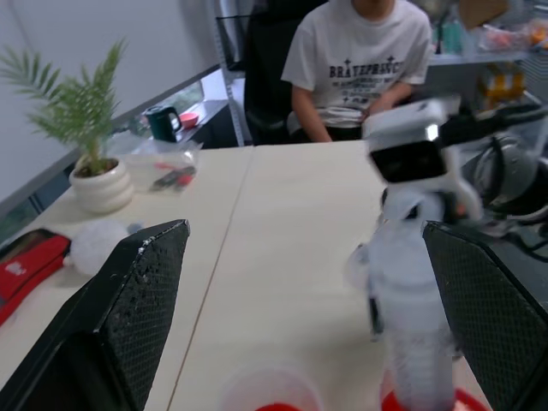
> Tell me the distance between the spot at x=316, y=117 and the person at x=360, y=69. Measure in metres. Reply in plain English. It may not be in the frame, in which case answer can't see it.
0.215 m
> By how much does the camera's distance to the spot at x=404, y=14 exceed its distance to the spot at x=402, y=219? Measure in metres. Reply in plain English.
About 0.860 m further away.
